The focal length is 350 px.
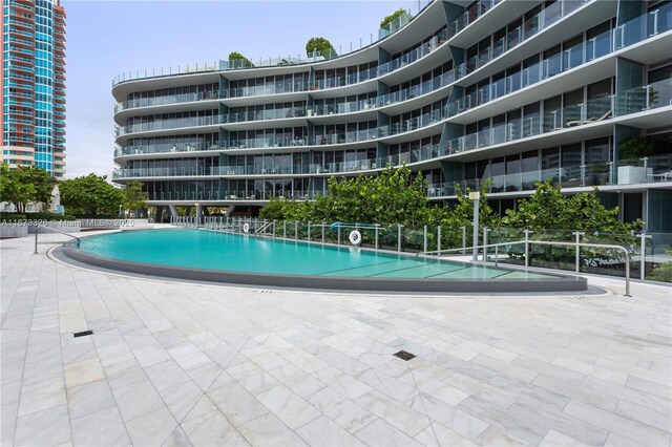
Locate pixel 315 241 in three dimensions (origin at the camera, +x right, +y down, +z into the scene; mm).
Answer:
(-1212, 1088, 20516)

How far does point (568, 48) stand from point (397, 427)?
21.2m

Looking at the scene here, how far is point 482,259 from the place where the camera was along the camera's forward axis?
1318cm

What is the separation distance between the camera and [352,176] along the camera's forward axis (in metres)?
32.9

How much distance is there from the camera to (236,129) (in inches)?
1519

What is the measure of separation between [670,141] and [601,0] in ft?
21.7

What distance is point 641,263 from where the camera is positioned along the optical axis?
9930 mm

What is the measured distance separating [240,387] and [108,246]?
63.9 ft

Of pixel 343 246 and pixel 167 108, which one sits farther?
pixel 167 108

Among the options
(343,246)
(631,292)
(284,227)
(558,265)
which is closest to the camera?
(631,292)

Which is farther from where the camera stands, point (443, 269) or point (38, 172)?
point (38, 172)

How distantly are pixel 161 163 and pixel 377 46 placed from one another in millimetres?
28110

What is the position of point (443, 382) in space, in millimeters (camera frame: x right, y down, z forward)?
(1182, 1748, 3807)

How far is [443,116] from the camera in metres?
24.8

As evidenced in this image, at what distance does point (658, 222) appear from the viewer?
13625 millimetres

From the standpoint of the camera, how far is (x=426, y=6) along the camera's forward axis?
25.1 meters

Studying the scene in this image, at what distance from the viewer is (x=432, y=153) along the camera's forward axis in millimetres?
25219

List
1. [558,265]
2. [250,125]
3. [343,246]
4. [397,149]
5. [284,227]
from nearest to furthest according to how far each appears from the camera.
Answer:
1. [558,265]
2. [343,246]
3. [284,227]
4. [397,149]
5. [250,125]

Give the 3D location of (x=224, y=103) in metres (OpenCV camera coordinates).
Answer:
(-12.24, -13.16, 37.94)

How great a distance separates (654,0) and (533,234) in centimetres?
1200

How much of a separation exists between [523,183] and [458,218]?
5.52 m

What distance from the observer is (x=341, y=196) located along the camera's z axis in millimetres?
20266

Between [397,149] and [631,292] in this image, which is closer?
[631,292]
